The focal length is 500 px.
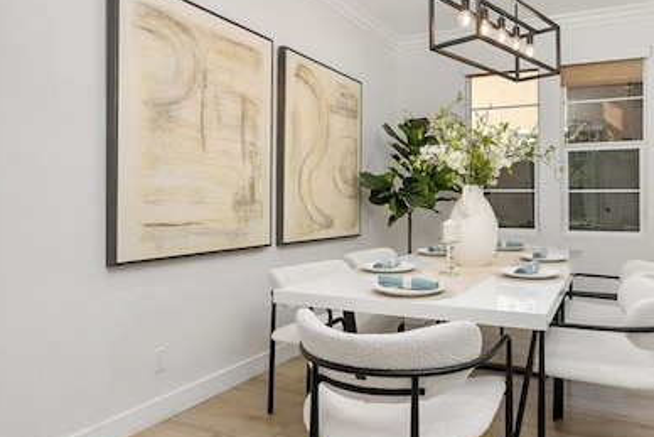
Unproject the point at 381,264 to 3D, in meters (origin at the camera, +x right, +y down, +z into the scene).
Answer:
(0.29, 0.23, 2.50)

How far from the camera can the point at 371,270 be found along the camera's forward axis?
95.9 inches

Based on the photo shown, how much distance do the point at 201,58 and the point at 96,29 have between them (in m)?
0.54

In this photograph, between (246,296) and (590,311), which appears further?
(246,296)

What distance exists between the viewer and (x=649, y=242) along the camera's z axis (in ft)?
12.6

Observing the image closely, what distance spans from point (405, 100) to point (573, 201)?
195 centimetres

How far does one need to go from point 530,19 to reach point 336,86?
186 centimetres

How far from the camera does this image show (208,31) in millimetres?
2856

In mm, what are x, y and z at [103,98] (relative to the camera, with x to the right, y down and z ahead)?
(-981, -547, 2433)

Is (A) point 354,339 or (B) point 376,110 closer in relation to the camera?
(A) point 354,339

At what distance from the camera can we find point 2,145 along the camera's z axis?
2108 mm

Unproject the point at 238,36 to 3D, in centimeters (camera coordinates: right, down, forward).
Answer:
(-50, -109, 305)

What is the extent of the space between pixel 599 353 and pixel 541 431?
46 centimetres

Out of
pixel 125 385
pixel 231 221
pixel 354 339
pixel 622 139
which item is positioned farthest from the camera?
pixel 622 139

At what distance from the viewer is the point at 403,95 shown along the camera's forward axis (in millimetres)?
5015

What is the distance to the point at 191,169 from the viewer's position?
109 inches

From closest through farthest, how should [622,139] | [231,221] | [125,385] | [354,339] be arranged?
[354,339], [125,385], [231,221], [622,139]

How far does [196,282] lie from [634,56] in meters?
3.86

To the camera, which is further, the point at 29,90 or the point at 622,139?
the point at 622,139

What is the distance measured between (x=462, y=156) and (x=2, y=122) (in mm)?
1897

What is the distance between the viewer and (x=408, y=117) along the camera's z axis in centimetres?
496

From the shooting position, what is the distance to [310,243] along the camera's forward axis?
386 cm

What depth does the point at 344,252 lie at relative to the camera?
431 centimetres
